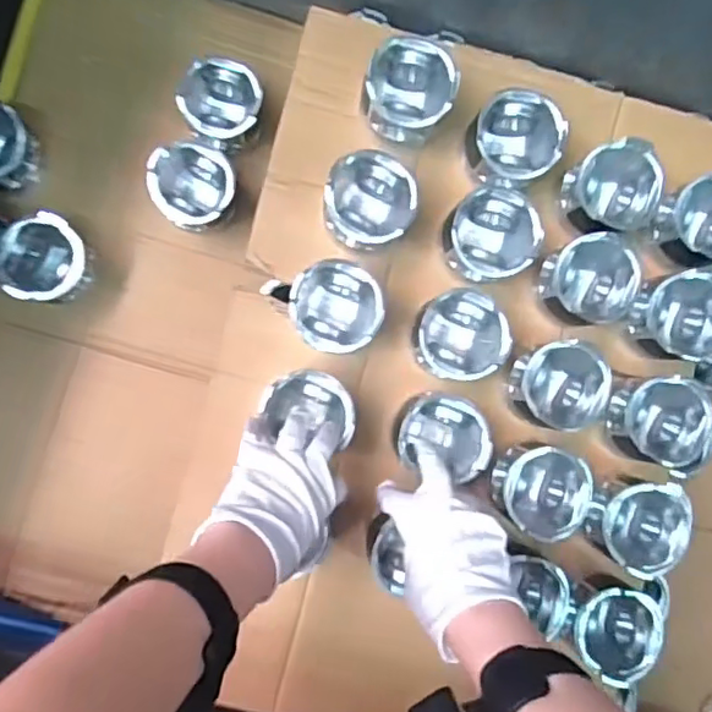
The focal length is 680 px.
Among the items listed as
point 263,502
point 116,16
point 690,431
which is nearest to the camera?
point 263,502

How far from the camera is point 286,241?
0.677 m

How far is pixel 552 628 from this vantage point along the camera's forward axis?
61.3cm

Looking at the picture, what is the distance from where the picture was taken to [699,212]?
67.2cm

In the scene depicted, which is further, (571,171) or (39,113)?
(39,113)

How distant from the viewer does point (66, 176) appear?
72.1 cm

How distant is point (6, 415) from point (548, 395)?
573 millimetres

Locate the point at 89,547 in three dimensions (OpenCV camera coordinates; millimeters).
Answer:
(-286, 206, 735)

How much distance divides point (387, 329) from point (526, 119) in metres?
0.238

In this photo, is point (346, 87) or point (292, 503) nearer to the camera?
point (292, 503)

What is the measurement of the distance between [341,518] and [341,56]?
1.480 ft

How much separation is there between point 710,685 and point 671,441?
1.138ft

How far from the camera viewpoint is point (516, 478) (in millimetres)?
616

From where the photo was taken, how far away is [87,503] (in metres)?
0.741

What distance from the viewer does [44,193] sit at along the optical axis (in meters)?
0.722

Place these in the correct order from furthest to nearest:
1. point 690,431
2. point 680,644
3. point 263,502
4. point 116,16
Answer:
point 680,644, point 116,16, point 690,431, point 263,502

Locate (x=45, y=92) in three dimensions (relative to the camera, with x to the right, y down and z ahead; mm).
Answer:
(-326, -277, 718)

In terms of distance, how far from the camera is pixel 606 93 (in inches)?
27.12

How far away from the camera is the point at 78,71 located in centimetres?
71.3

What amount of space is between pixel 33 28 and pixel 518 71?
517 mm

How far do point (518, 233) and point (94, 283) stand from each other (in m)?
0.448

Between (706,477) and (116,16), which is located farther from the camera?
(706,477)

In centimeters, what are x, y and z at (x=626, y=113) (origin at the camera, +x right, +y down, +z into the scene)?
(27.5, -24.7, 69.4)
